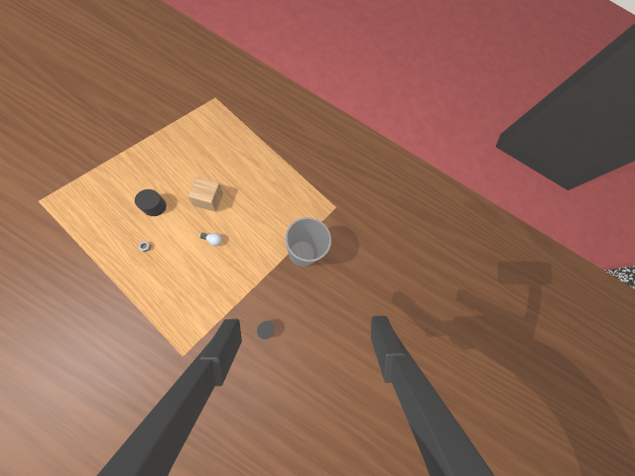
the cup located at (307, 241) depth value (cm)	48.4
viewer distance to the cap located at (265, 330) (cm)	40.9
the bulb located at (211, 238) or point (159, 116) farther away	point (159, 116)
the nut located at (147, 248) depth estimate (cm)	43.1
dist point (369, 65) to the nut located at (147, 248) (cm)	190.1
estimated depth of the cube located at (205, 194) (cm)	44.4
